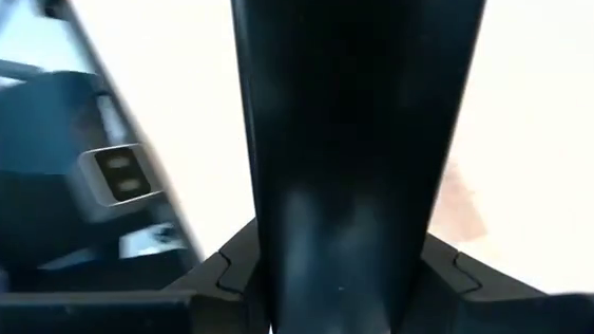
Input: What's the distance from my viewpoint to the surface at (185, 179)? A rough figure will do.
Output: The camera is 26 cm from the surface at (185, 179).
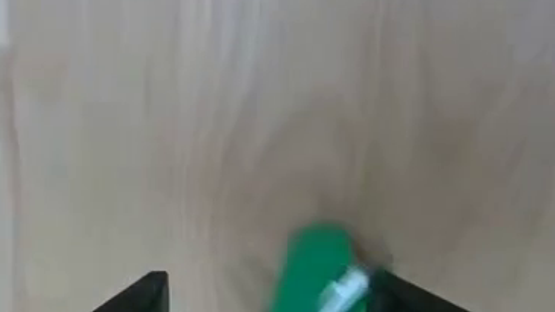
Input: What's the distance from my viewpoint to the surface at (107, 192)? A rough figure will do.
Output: The camera is 13 cm from the surface at (107, 192).
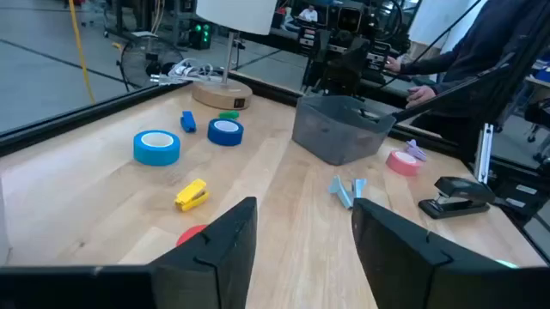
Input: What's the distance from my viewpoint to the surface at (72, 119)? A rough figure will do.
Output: The camera is 41 cm from the surface at (72, 119).
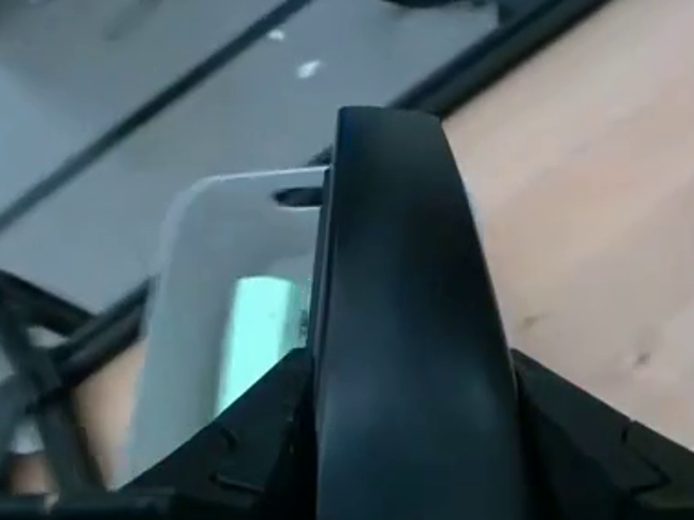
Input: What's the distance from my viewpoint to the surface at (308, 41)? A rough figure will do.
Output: The camera is 160 cm from the surface at (308, 41).
